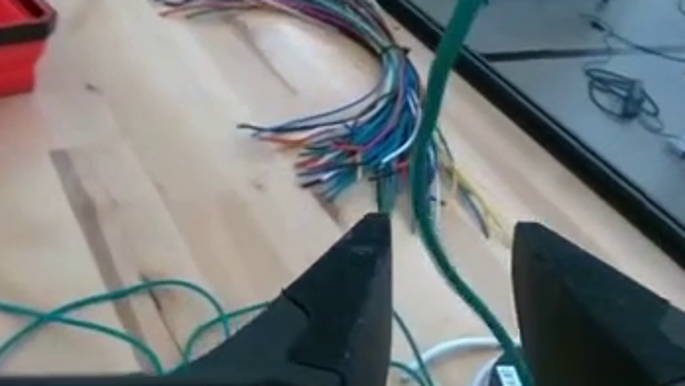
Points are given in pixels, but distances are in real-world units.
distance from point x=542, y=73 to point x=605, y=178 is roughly 222 centimeters
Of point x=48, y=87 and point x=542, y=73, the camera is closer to point x=48, y=87.
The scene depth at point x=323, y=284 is 8 centimeters.
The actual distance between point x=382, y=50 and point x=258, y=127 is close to 17 centimeters.
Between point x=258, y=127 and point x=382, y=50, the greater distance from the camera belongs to point x=382, y=50.
